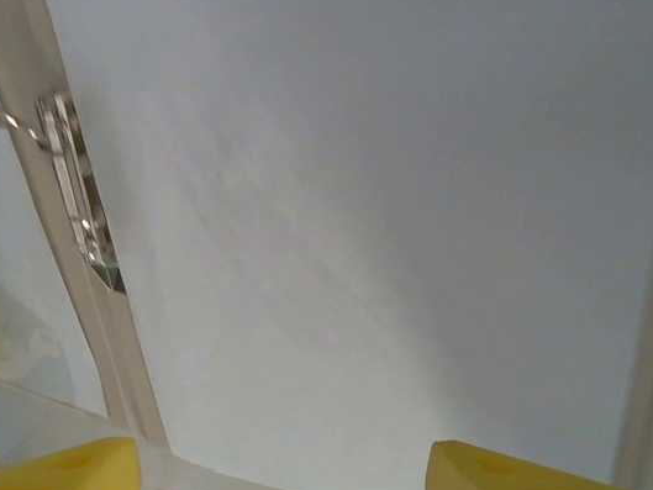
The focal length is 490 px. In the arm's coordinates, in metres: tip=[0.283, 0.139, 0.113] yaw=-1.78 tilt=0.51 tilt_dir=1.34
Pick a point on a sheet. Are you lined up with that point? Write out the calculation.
Sheet: pixel (378, 238)
Going straight down, the gripper lands at: (418, 278)
Offset right in the image ≈ -0.016 m
Offset up in the image ≈ 0.012 m
Image right, in the arm's axes = (cos(yaw), sin(yaw)) = (cos(-1.78), sin(-1.78)) = (-0.208, -0.978)
Image up, in the arm's axes = (-sin(yaw), cos(yaw)) = (0.978, -0.208)
Move = offset right × image right + offset up × image up = -0.016 × (-0.208, -0.978) + 0.012 × (0.978, -0.208) = (0.015, 0.013) m
Goal = tip + move = (0.283, 0.139) + (0.015, 0.013) = (0.298, 0.152) m
Distance to move = √(0.015² + 0.013²) = 0.01985 m
Lined up (within 0.02 m)? 0.01985 < 0.02, so yes
